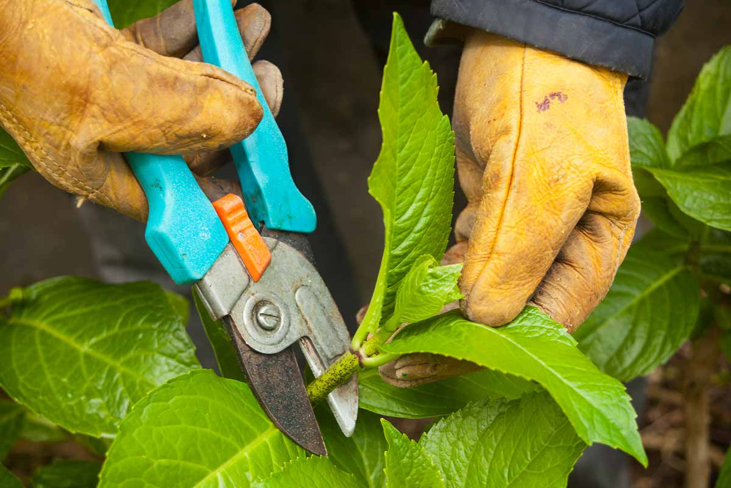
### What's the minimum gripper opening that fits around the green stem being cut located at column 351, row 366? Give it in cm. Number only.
1.0

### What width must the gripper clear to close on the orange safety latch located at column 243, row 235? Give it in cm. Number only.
1.4

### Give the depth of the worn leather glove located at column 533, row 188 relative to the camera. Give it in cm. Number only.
52.9

